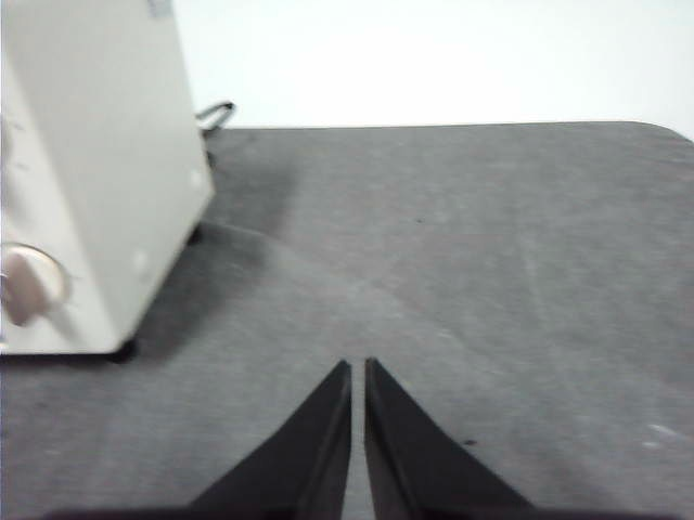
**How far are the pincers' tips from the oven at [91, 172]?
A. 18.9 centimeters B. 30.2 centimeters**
A

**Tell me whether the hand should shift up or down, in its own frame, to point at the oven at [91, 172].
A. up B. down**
A

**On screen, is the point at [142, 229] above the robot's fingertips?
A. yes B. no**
A

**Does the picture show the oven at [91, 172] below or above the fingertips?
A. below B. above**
B

